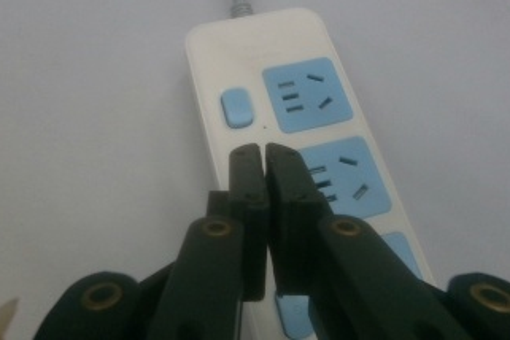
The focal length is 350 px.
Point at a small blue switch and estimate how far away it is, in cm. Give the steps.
Pixel: (237, 107)
Edge pixels: (225, 111), (249, 104)
Apparent size = √((249 - 225)² + (111 - 104)²) = 25 px
Physical size ≈ 1.1 cm
Distance from the camera = focal length · physical size / apparent size = 350 · 1.1 / 25 = 15.4 cm
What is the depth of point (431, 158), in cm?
17.8
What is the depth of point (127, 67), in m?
0.192
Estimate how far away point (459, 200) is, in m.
0.170
